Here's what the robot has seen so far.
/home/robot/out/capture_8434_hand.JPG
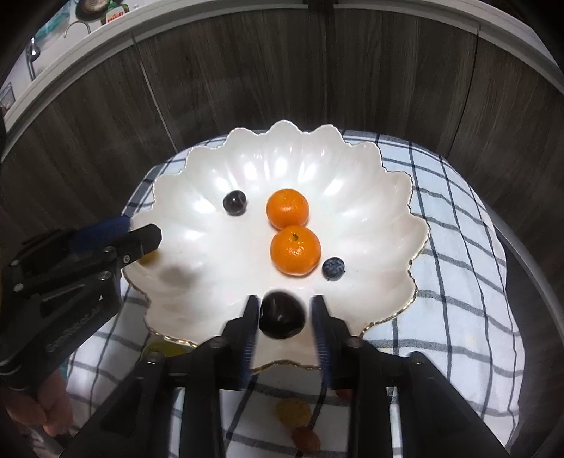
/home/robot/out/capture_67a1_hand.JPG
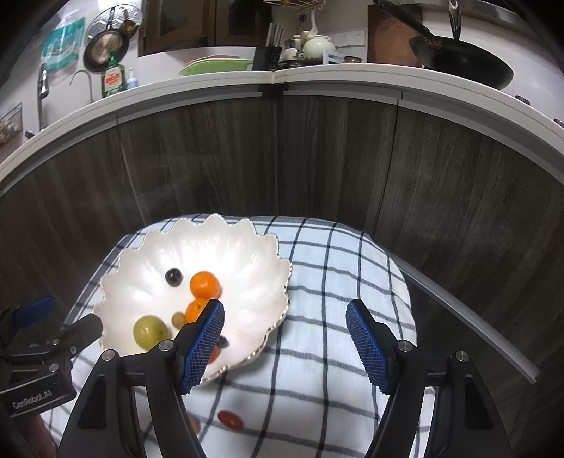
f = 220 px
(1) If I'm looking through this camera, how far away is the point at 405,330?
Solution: approx. 24.8cm
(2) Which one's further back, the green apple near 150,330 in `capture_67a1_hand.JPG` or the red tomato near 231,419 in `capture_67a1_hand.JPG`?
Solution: the green apple
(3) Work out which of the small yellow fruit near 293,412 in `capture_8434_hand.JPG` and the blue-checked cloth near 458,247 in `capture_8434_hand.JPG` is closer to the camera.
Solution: the small yellow fruit
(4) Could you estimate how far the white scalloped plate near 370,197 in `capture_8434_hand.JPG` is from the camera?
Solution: approx. 22.2cm
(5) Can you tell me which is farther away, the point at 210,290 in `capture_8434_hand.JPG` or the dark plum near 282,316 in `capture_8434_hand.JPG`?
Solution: the point at 210,290 in `capture_8434_hand.JPG`
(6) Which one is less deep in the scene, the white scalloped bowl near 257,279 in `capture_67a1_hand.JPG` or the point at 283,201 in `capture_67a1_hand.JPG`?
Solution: the white scalloped bowl near 257,279 in `capture_67a1_hand.JPG`
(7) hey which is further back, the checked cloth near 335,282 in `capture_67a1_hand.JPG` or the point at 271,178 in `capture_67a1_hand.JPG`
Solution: the point at 271,178 in `capture_67a1_hand.JPG`
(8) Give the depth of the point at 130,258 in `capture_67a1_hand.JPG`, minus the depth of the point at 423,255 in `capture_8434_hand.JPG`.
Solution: 9.2cm
